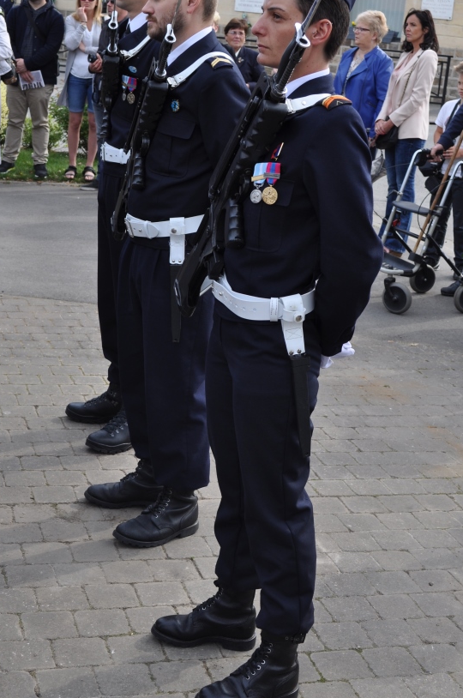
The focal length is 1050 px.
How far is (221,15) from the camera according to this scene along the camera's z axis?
86.3 feet

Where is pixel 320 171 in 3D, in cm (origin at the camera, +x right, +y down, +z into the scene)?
(25, -49, 290)

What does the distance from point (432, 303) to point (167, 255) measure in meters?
4.98

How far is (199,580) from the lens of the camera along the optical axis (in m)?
4.02

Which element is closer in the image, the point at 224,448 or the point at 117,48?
the point at 224,448

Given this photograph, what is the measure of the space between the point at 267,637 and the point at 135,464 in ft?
6.24

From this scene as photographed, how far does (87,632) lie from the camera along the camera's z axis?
11.8 ft

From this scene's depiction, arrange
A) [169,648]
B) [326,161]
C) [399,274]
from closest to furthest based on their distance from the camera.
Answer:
[326,161] < [169,648] < [399,274]

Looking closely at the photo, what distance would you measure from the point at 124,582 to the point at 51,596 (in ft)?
0.96

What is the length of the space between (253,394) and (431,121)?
19.6 meters

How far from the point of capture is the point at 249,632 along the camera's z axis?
3600 millimetres

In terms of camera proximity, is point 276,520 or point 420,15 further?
point 420,15

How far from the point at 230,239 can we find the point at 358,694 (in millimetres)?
1512

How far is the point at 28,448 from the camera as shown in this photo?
5072 millimetres

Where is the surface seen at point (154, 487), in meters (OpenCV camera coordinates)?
(-0.33, 0.60, 4.57)

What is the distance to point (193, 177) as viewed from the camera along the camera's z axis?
4021mm

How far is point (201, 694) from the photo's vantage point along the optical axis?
325 centimetres

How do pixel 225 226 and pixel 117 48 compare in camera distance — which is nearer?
pixel 225 226

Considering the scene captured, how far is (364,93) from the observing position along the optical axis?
9966 millimetres

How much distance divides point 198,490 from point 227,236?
2029 mm

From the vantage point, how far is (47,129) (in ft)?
40.7

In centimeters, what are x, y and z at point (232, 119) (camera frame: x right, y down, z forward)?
(0, -85, 388)

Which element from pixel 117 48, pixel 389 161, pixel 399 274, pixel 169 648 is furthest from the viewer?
pixel 389 161
